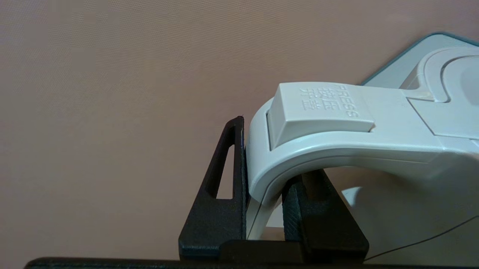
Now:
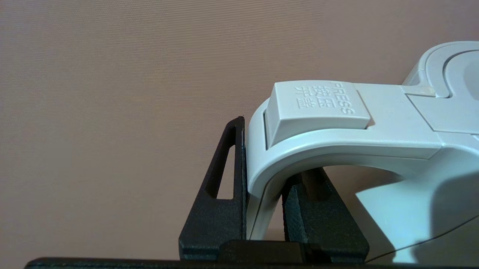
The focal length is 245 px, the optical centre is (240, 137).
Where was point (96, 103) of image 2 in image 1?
[27, 22]
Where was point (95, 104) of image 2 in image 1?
[26, 23]
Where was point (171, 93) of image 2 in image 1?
[130, 29]
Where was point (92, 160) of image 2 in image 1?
[21, 97]
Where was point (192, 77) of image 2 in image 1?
[157, 12]
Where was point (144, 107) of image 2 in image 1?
[94, 39]
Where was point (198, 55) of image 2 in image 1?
out of view
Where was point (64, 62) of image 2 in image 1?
out of view
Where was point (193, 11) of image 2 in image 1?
out of view
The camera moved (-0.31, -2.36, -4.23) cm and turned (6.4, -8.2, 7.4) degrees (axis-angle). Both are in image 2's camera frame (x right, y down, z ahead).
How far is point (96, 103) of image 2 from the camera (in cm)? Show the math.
Match in image 1: (27, 22)
Lens distortion: small
With the camera's turn undone = (27, 22) rotated by (-6.4, 8.2, -7.4) degrees = (79, 86)
Parallax in x = 79 - 96 = -17 px
Pixels from centre = 79 - 240 = -161 px
Depth = (focal length * move right - pixels from centre * move ahead) / parallax = (245 * (-0.31) - (-161) * (-4.23)) / (-17) = (-75.95 - 681.03) / (-17) = -756.98 / (-17) = 44.5 cm
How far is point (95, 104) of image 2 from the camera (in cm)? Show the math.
Match in image 1: (26, 23)
Lens distortion: small
With the camera's turn undone = (26, 23) rotated by (-6.4, 8.2, -7.4) degrees = (78, 87)
Parallax in x = 78 - 95 = -17 px
Pixels from centre = 78 - 240 = -162 px
Depth = (focal length * move right - pixels from centre * move ahead) / parallax = (245 * (-0.31) - (-162) * (-4.23)) / (-17) = (-75.95 - 685.26) / (-17) = -761.21 / (-17) = 44.8 cm
